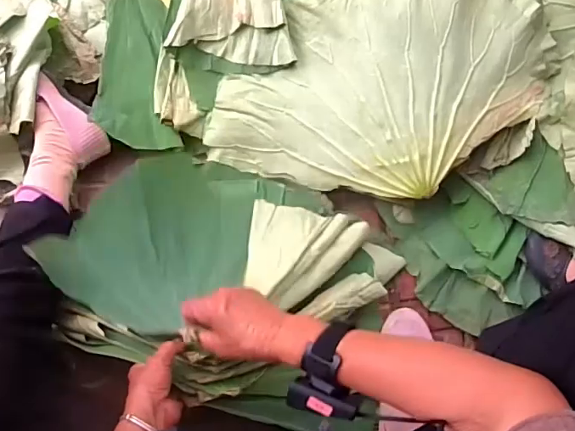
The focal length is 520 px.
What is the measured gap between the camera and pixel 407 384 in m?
0.394

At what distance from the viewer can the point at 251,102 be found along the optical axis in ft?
2.503

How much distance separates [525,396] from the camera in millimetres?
329

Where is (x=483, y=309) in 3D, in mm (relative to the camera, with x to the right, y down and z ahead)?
(287, 143, 719)

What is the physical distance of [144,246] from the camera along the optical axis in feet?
2.146

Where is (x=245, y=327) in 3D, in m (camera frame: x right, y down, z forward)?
(-0.037, 0.104, 0.476)

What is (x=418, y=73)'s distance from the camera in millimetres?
717

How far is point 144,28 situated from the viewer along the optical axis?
79.1cm

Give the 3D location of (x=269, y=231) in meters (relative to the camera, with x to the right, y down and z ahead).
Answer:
(-0.024, 0.022, 0.708)

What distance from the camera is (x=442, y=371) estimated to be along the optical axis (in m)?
0.383

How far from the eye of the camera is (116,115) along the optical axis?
74.3cm

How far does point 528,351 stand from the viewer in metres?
0.408
